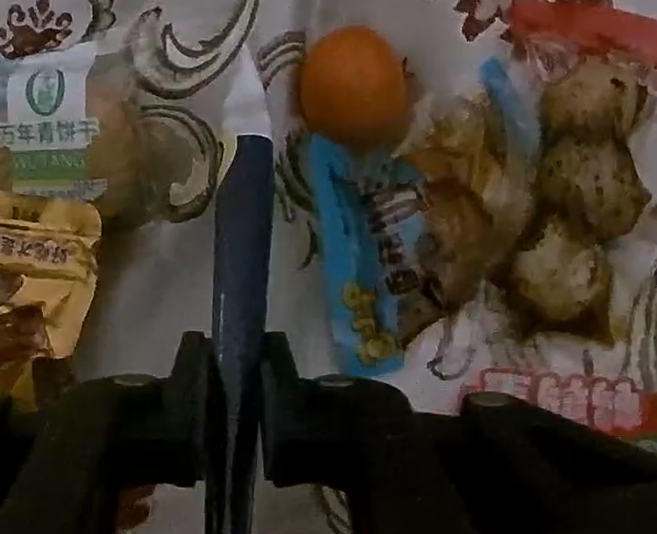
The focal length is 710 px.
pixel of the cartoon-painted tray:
no cartoon-painted tray in view
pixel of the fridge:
no fridge visible
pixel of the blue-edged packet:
(379,248)
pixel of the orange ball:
(355,86)
